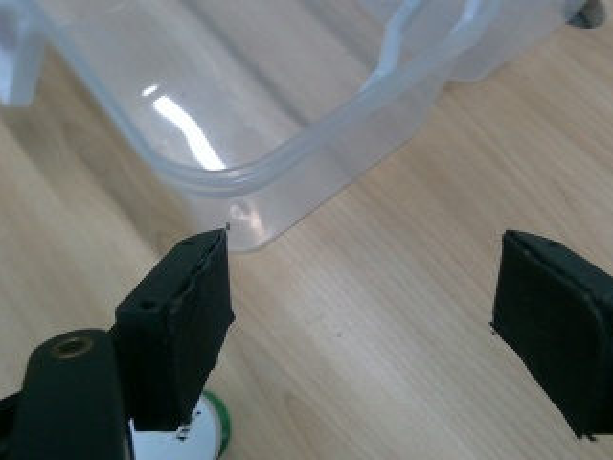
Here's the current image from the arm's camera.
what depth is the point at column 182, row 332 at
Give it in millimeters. 74 millimeters
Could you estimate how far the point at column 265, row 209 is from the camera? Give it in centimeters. 25.7 centimeters
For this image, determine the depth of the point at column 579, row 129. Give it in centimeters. 29.7 centimeters
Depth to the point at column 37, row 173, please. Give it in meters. 0.257 meters
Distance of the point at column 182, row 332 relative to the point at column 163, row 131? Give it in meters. 0.225 meters
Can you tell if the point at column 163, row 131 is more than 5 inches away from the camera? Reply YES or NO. YES
